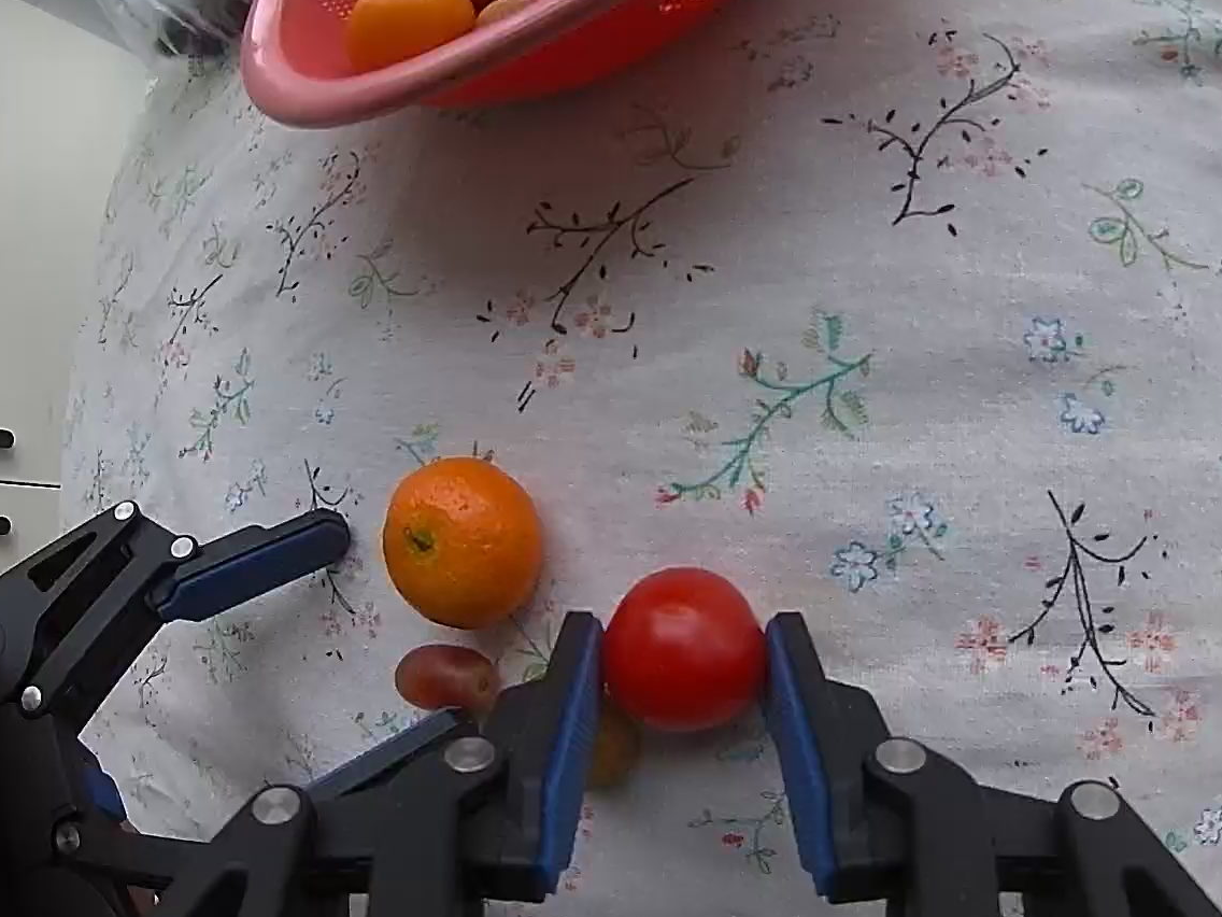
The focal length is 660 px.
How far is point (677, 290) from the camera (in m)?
0.146
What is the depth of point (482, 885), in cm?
6.6
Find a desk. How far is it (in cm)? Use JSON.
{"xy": [1054, 279], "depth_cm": 11.6}
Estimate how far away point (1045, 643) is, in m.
0.112
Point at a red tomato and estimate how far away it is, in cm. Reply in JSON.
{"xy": [684, 649], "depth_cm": 10.9}
